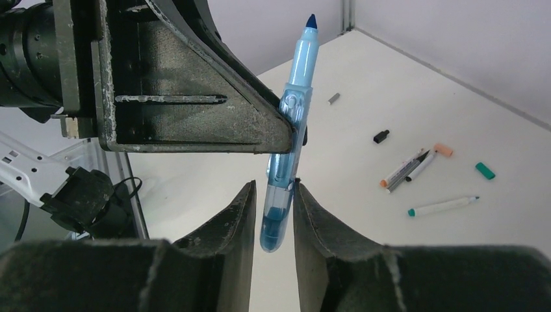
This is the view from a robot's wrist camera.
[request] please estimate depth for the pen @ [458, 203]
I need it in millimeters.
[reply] 433 millimetres.
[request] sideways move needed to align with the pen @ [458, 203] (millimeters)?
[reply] Right: 283 millimetres.
